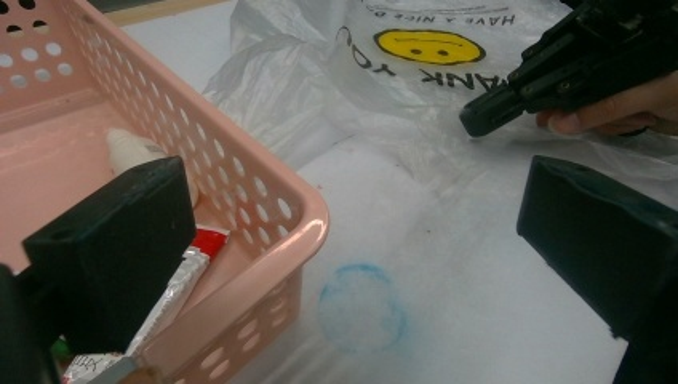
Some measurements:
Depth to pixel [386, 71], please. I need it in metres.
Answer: 0.336 metres
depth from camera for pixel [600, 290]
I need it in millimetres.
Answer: 68 millimetres
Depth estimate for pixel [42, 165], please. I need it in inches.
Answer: 8.9 inches
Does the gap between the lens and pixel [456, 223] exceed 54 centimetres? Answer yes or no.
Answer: no
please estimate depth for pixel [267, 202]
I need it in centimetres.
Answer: 13.9 centimetres
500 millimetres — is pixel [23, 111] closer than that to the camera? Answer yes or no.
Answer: yes
